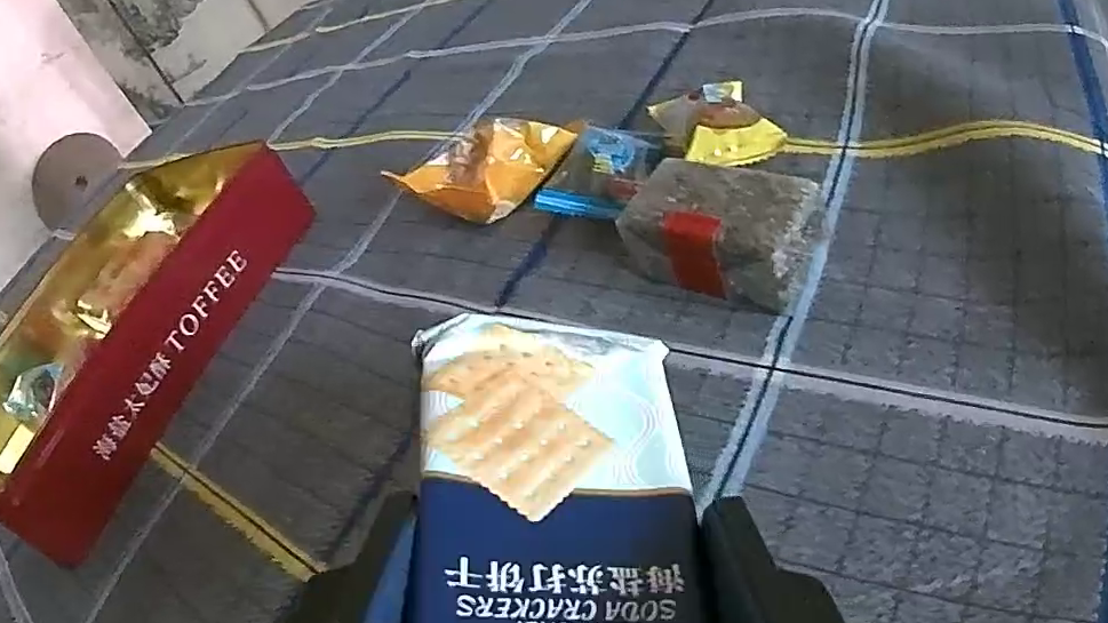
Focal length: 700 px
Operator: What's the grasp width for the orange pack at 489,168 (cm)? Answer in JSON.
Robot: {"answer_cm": 6.5}
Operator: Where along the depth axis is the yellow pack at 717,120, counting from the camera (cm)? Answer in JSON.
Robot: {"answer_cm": 25.1}
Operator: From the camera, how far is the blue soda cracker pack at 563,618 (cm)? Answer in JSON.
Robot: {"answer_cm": 9.7}
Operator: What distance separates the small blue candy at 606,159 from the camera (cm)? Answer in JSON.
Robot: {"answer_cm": 25.9}
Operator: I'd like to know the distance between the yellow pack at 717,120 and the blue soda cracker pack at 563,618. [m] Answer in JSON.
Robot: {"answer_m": 0.203}
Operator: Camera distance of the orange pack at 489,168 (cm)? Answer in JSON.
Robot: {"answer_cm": 26.4}
